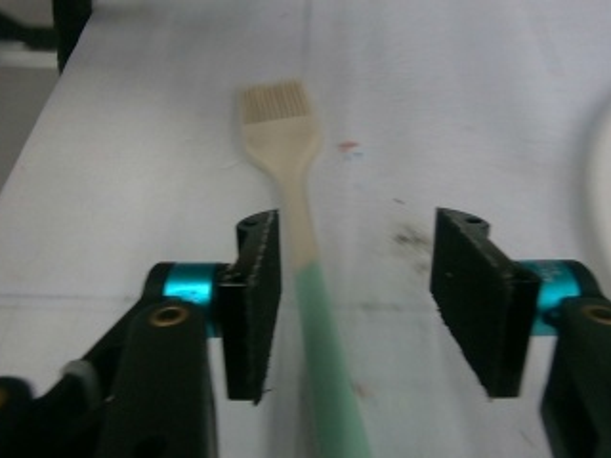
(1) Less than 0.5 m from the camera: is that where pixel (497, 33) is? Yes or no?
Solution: Yes.
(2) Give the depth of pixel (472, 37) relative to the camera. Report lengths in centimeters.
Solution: 21.5 cm.
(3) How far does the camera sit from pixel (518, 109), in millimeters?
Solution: 188 mm.
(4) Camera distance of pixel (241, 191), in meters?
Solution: 0.171 m.
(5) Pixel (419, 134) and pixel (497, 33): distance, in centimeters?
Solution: 8.7 cm.
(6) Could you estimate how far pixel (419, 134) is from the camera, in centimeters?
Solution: 18.2 cm.
